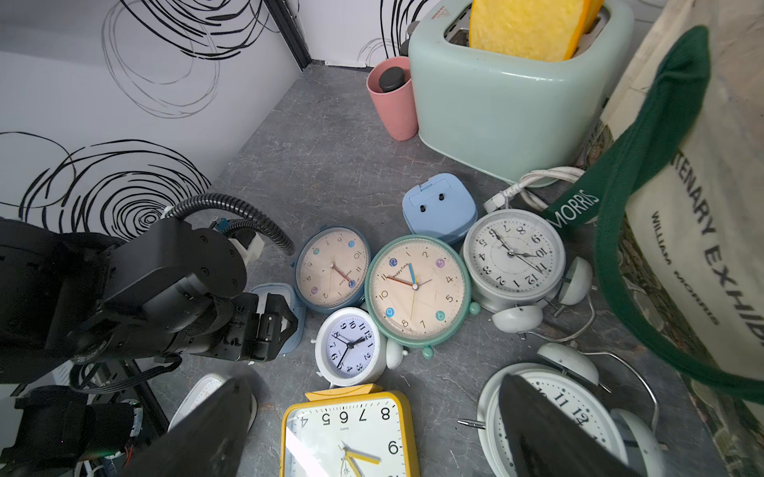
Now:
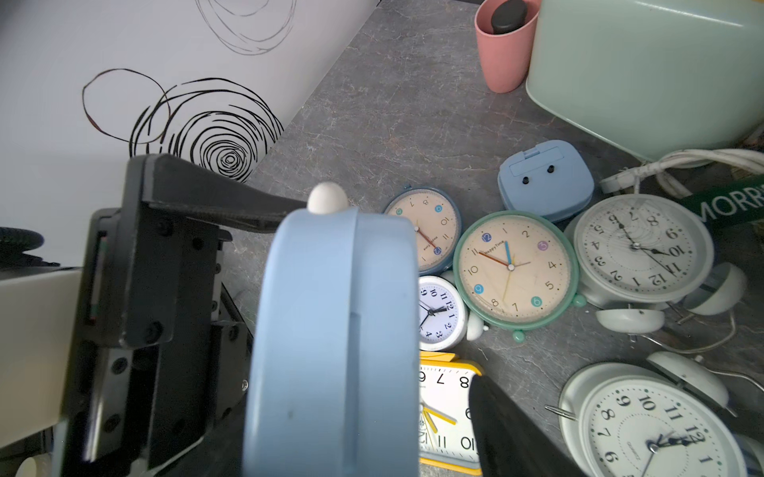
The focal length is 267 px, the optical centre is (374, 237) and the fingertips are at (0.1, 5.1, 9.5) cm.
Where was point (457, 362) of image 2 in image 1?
[377, 392]
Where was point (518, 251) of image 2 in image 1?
[420, 271]
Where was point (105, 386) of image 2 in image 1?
out of view
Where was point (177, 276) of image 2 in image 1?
out of view
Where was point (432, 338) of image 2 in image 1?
[352, 372]
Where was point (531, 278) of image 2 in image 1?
[433, 294]
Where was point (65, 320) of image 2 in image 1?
out of view
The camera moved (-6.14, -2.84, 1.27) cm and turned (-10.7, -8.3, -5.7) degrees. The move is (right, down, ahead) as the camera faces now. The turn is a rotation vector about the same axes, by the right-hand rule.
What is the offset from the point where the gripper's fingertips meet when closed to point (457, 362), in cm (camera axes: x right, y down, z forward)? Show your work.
Match in image 1: (377, 392)
Lens distortion: small
With the camera's turn undone = (377, 392) rotated by (10.7, 8.3, 5.7) degrees = (402, 334)
Disparity in x = 402 − 457 = -55 px
Pixels from centre = 402 − 374 = 28 px
Depth = (focal length × move right − pixels from centre × move ahead) / disparity = (267 × (-6.14) − 28 × 1.27) / (-55) = (-1639.38 − 35.56) / (-55) = -1674.94 / (-55) = 30.5 cm
Right of the camera ≈ 9.6 cm
Down from the camera ≈ 13.3 cm
Offset = (right, down, depth) − fingertips = (9.6, 13.3, 30.5) − (0.1, 5.1, 9.5) = (9.5, 8.2, 21.0) cm
Between the fingers? no
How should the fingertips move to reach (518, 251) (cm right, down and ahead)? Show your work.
Match in image 1: (420, 271)
Lens distortion: small
With the camera's turn undone = (420, 271) rotated by (10.7, 8.3, 5.7) degrees = (459, 228)
Disparity in x = 459 − 518 = -59 px
Pixels from centre = 459 − 374 = 85 px
Depth = (focal length × move right − pixels from centre × move ahead) / disparity = (267 × (-6.14) − 85 × 1.27) / (-59) = (-1639.38 − 107.95) / (-59) = -1747.33 / (-59) = 29.6 cm
Right of the camera = (x − centre x) × depth / focal length = (518 − 374) × 29.6 / 267 = 16.0 cm
Down from the camera = (y − centre y) × depth / focal length = (251 − 237) × 29.6 / 267 = 1.6 cm
Offset = (right, down, depth) − fingertips = (16.0, 1.6, 29.6) − (0.1, 5.1, 9.5) = (15.9, -3.5, 20.1) cm
Between the fingers? no
